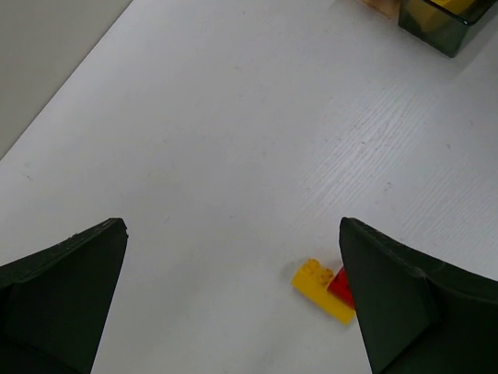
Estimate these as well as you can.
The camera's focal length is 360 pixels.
Compute the lateral displacement of the yellow lego brick near (311, 280) from the center of the fingertips. Report lengths in mm.
Answer:
70 millimetres to the right
How far are the gripper fingertips from the red lego near (338, 286) in mm?
Answer:
198 millimetres
What's the forward offset of the yellow lego brick near (311, 280) from the fingertips along the tool axis in mm?
Answer:
63 millimetres
